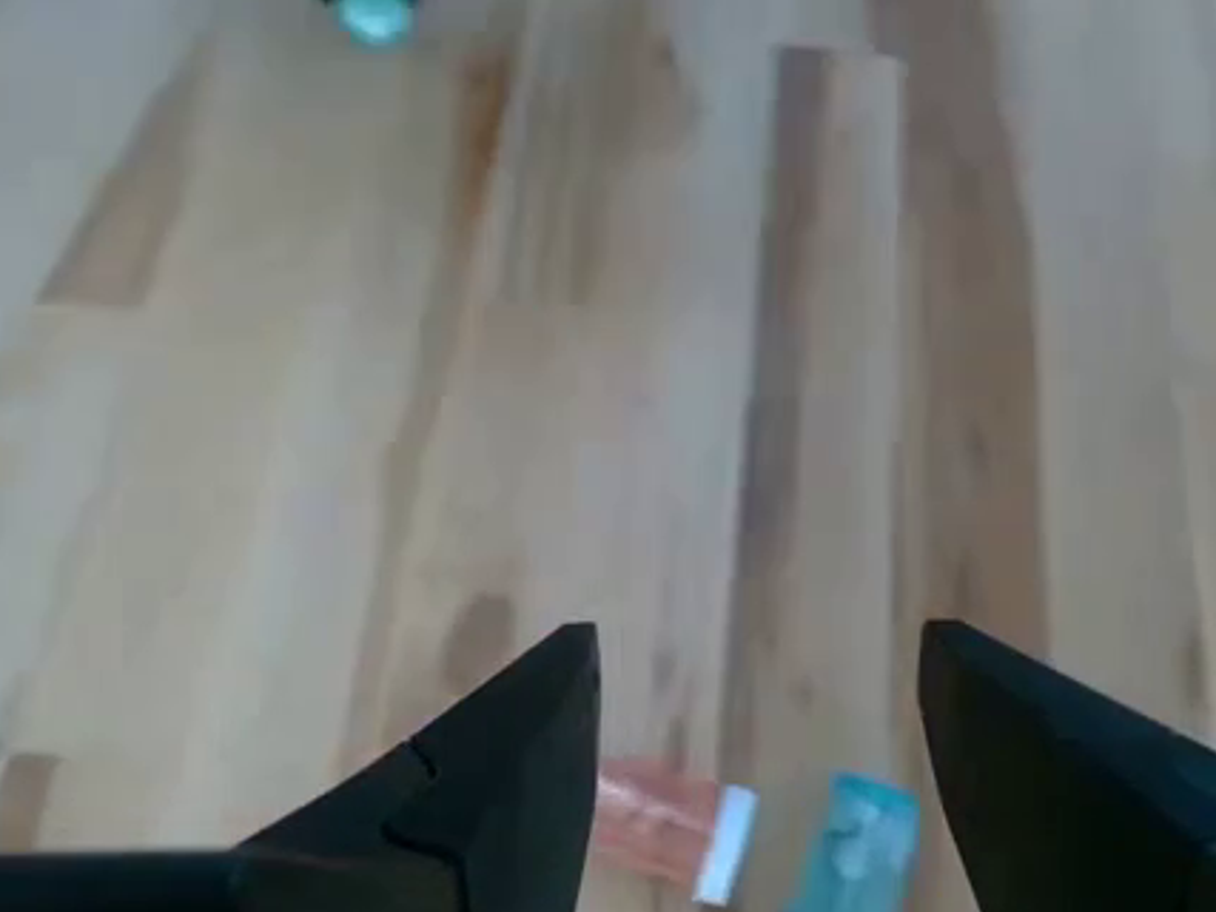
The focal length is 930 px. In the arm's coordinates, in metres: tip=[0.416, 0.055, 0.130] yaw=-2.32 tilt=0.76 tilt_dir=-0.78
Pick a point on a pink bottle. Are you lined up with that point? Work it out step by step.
Pink bottle: at (664, 830)
Where the gripper would land if lowered straight down: (714, 780)
Gap right in the image: about -0.012 m
Gap up in the image: about -0.012 m
Image right, in the arm's axes = (cos(yaw), sin(yaw)) = (cos(-2.32), sin(-2.32)) = (-0.681, -0.732)
Image up, in the arm's axes = (-sin(yaw), cos(yaw)) = (0.732, -0.681)
Move = gap right * image right + gap up * image up = -0.012 * (-0.681, -0.732) + (-0.012) * (0.732, -0.681) = (-0.001, 0.017) m
New position = tip + move = (0.416, 0.055) + (-0.001, 0.017) = (0.415, 0.072) m
Length of the move = sqrt((-0.001)^2 + 0.017^2) = 0.017 m
Lined up (within 0.02 m)? 0.017 < 0.02, so yes
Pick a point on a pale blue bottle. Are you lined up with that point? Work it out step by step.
Pale blue bottle: at (838, 884)
Where the gripper would land if lowered straight down: (714, 780)
Gap right in the image: about 0.028 m
Gap up in the image: about -0.024 m
Image right, in the arm's axes = (cos(yaw), sin(yaw)) = (cos(-2.32), sin(-2.32)) = (-0.681, -0.732)
Image up, in the arm's axes = (-sin(yaw), cos(yaw)) = (0.732, -0.681)
Move = gap right * image right + gap up * image up = 0.028 * (-0.681, -0.732) + (-0.024) * (0.732, -0.681) = (-0.037, -0.004) m
New position = tip + move = (0.416, 0.055) + (-0.037, -0.004) = (0.379, 0.051) m
Length of the move = sqrt((-0.037)^2 + (-0.004)^2) = 0.037 m
Lined up (within 0.02 m)? 0.037 >= 0.02, so no
